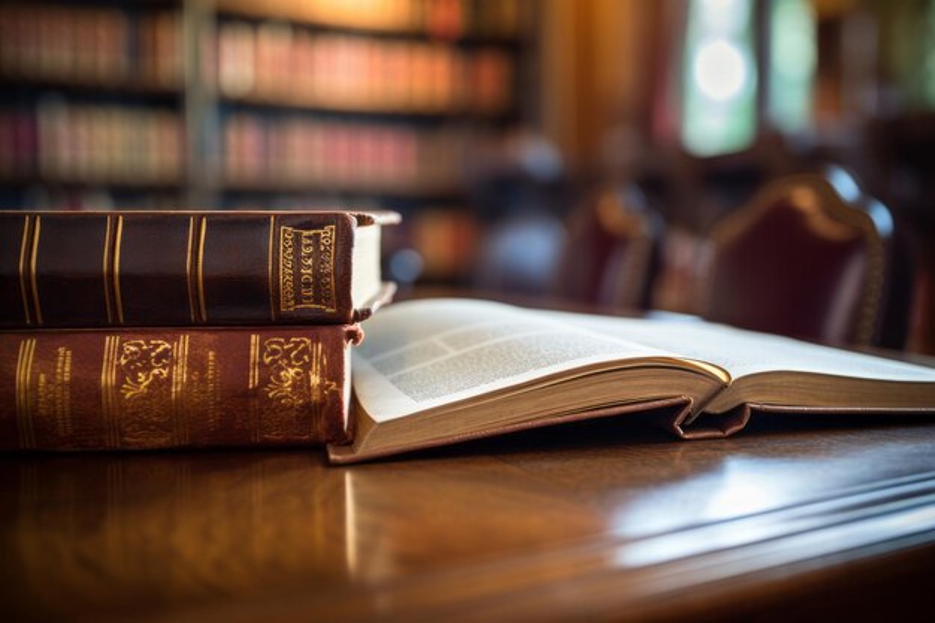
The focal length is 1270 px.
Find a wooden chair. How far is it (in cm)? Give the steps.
Position in the image: (804, 262)
Endpoints: (708, 277), (890, 250)
Size in the image = √((890 - 708)² + (277 - 250)²) = 184 px
Real size ≈ 45.0 cm
Distance from the camera = focal length × real size / size in the image = 1270 × 45.0 / 184 = 310.6 cm
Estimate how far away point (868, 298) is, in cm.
288.2
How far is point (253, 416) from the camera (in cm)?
185.3
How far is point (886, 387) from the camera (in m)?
1.97
